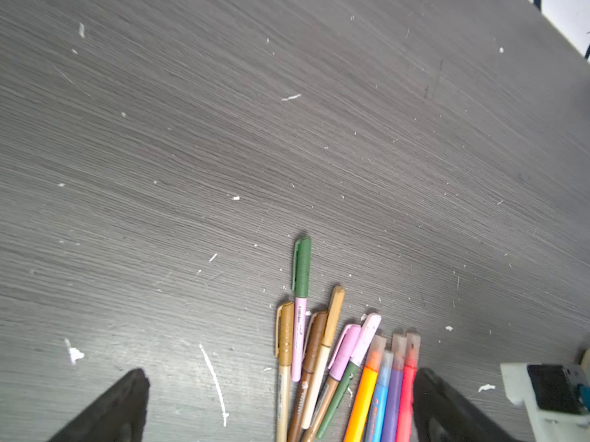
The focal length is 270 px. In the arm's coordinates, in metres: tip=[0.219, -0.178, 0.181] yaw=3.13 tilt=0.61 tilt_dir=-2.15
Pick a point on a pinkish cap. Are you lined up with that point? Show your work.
Pinkish cap: at (347, 341)
Spot straight below the gripper: (208, 295)
Error right in the image ~ 0.147 m
Error up in the image ~ -0.054 m
Image right, in the arm's axes = (cos(yaw), sin(yaw)) = (cos(3.13), sin(3.13)) = (-1.000, 0.012)
Image up, in the arm's axes = (-sin(yaw), cos(yaw)) = (-0.012, -1.000)
Move = error right * image right + error up * image up = 0.147 * (-1.000, 0.012) + (-0.054) * (-0.012, -1.000) = (-0.146, 0.056) m
Target = tip + move = (0.219, -0.178) + (-0.146, 0.056) = (0.073, -0.122) m
Distance to move = sqrt((-0.146)**2 + 0.056**2) = 0.156 m
Lined up (within 0.02 m)? 0.156 >= 0.02, so no
